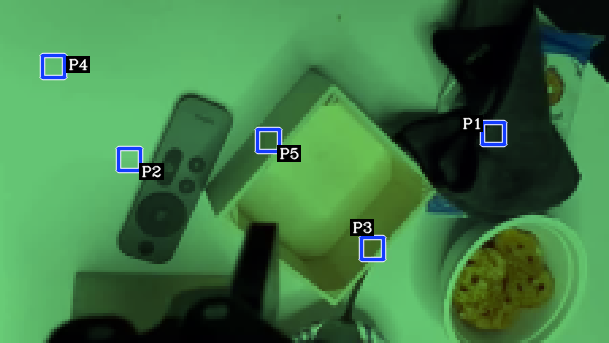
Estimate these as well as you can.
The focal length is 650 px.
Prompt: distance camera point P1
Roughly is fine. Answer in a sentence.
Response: It's 544 millimetres away.

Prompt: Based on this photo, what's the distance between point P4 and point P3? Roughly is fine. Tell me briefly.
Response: About 287 millimetres, straight-line.

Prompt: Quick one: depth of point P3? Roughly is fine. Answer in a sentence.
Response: That's 547 millimetres.

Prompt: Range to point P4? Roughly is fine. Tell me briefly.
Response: 480 millimetres.

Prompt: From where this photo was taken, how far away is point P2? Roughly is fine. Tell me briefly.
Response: Estimated at 517 millimetres.

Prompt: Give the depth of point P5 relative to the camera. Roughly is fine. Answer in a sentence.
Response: I'd say 508 millimetres.

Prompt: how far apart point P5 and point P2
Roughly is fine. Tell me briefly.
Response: 111 millimetres or so.

